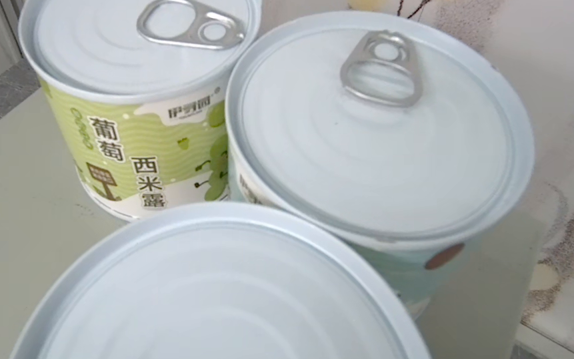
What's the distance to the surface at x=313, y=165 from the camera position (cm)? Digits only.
11.1

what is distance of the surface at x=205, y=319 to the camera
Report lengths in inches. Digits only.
3.3

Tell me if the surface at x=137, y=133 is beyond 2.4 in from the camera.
Yes.

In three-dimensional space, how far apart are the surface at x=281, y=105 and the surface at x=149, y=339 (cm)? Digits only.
6.5

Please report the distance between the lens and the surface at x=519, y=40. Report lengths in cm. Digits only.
39.1

